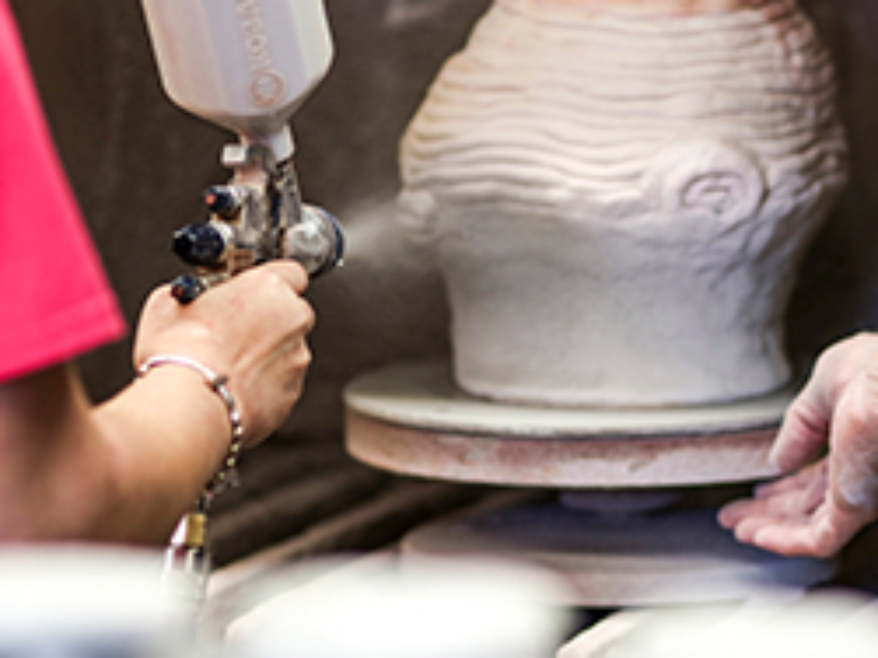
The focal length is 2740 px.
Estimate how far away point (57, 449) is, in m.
0.988
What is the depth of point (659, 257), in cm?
156.7
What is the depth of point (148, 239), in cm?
178.1
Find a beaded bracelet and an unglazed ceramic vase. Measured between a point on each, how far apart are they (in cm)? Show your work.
Beaded bracelet: at (229, 407), depth ≈ 114.6 cm
Unglazed ceramic vase: at (631, 99), depth ≈ 156.1 cm
Gap across the image ≈ 25.4 cm
Depth gap = 156.1 − 114.6 = 41.5 cm
Distance = √(gap across the image² + depth gap²) = √(25.4² + 41.5²) = 48.7 cm
